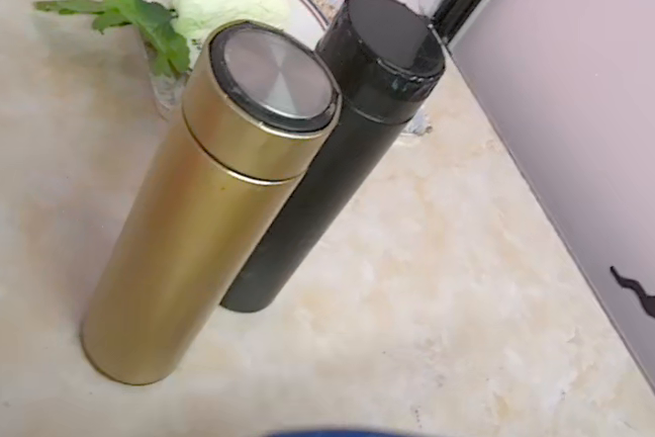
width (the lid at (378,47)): 0.06 metres.
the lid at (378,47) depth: 0.34 metres.
